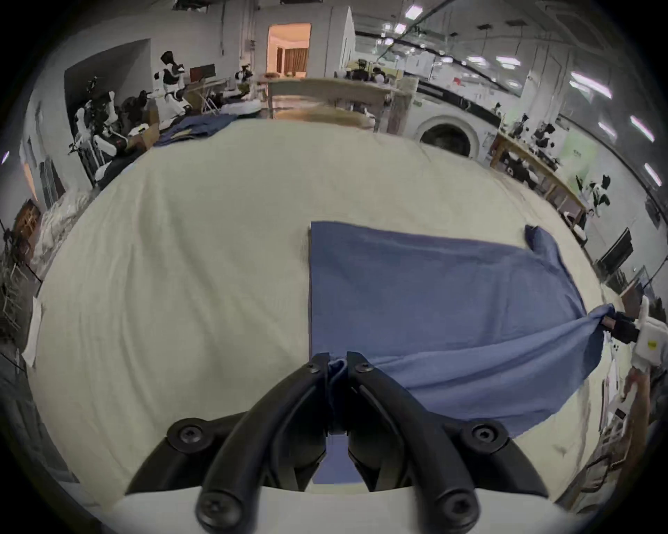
<question>Range to the point at (464, 308), in inches? Roughly is fine. Write numbers in words.</question>
<answer>Eight inches</answer>
<question>I'd like the distance from the camera to the point at (458, 220). In inches, please. Roughly is fine. Write numbers in words.</question>
<answer>Twelve inches</answer>
<question>Roughly how much farther back than the point at (249, 203) is the point at (449, 159), in inches? Roughly is fine. Write numbers in words.</question>
<answer>Eleven inches</answer>
<question>What is the range offset of the point at (439, 171) behind the point at (473, 367), in inches? Roughly is fine. Write numbers in words.</question>
<answer>Twelve inches</answer>
<question>the depth at the point at (470, 279), in inches? Roughly is fine. Write numbers in words.</question>
<answer>Nine inches</answer>
<question>Q: distance between the point at (464, 308) and the point at (473, 367), in inches? Roughly is fine. Write numbers in words.</question>
<answer>Three inches</answer>
<question>Can you measure the point at (449, 159) to the point at (439, 171), in inches? Roughly is fine. Write numbers in words.</question>
<answer>Eight inches</answer>
